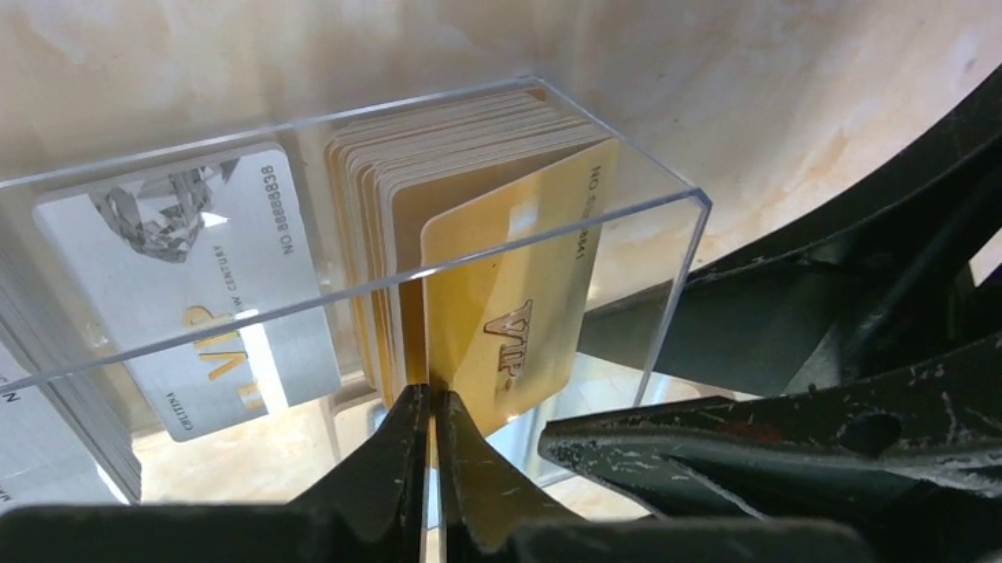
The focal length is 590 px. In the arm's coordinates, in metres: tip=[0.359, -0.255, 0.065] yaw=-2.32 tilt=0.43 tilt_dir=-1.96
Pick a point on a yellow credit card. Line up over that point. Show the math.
Yellow credit card: pixel (507, 300)
Going straight down, the gripper lands at: (370, 297)
Gap right in the picture: about 0.019 m
Gap up in the picture: about 0.028 m
Picture right, in the arm's axes = (cos(yaw), sin(yaw)) = (cos(-2.32), sin(-2.32)) = (-0.681, -0.732)
Picture up, in the arm's axes = (-sin(yaw), cos(yaw)) = (0.732, -0.681)
Move = gap right * picture right + gap up * picture up = 0.019 * (-0.681, -0.732) + 0.028 * (0.732, -0.681) = (0.008, -0.033) m
Goal = tip + move = (0.359, -0.255) + (0.008, -0.033) = (0.367, -0.288) m
Distance to move = sqrt(0.008^2 + (-0.033)^2) = 0.034 m
Lined up to begin with (within 0.02 m)? 0.034 >= 0.02, so no
